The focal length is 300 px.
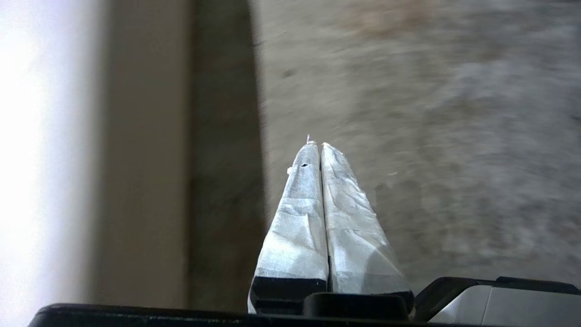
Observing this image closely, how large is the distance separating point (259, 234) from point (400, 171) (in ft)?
1.122

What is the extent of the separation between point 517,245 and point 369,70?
50.6cm

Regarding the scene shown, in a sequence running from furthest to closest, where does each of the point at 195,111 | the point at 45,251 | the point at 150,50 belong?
the point at 195,111 > the point at 150,50 > the point at 45,251

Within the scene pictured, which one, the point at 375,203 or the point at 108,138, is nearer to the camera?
the point at 108,138

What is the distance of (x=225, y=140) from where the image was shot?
2.225ft

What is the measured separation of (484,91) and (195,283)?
0.791 meters

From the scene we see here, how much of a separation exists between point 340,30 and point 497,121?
434 millimetres

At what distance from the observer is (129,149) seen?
11.97 inches

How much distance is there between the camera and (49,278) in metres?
0.217

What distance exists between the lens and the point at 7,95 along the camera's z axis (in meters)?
0.238

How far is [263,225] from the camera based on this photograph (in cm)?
63.3

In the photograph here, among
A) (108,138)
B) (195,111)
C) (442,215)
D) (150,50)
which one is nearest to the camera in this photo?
(108,138)

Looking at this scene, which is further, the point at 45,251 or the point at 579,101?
the point at 579,101

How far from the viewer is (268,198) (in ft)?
2.130

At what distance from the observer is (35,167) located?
9.02 inches

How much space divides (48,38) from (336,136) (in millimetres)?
530

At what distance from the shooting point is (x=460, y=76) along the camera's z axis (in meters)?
0.705

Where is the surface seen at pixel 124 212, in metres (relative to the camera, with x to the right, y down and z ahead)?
(-0.164, 0.043, 0.287)

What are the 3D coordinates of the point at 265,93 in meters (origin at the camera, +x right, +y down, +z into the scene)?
(-0.061, -0.179, 0.703)

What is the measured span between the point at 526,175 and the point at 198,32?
0.849m

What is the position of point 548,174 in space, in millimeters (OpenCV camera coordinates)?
(579, 13, 651)

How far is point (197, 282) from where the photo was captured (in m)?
0.612
